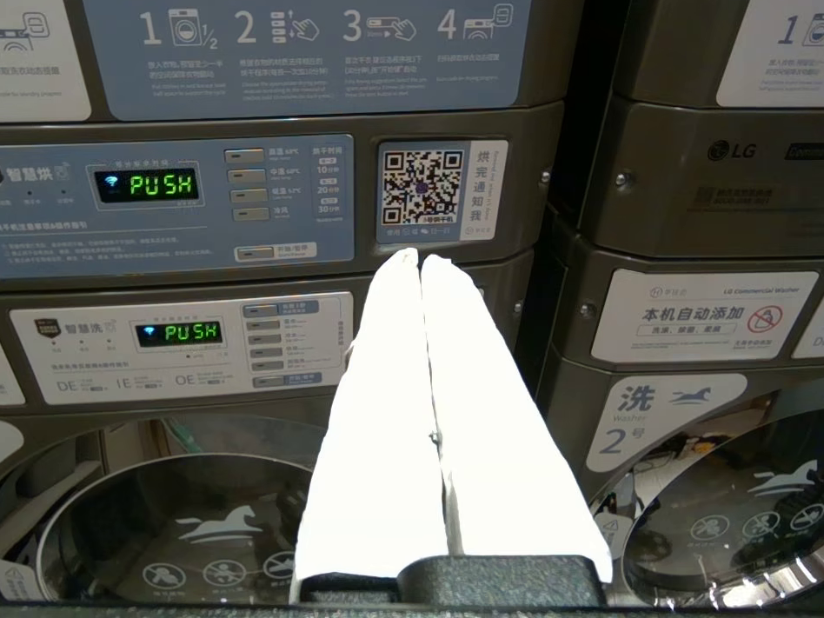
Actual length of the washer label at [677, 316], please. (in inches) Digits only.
7.6
